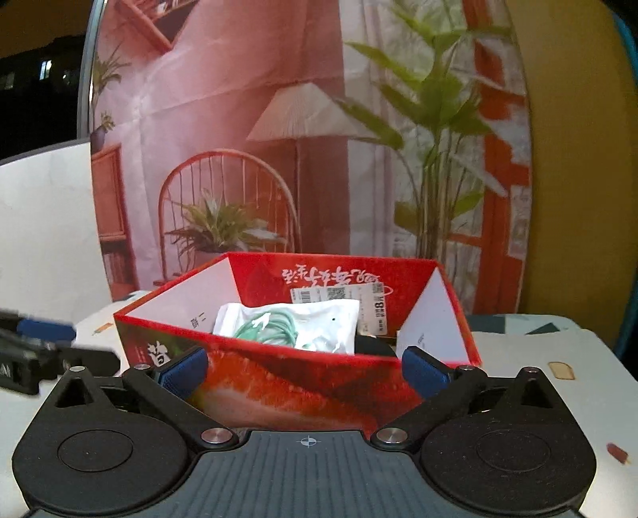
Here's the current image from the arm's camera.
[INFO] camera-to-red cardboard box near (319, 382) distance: 0.190 m
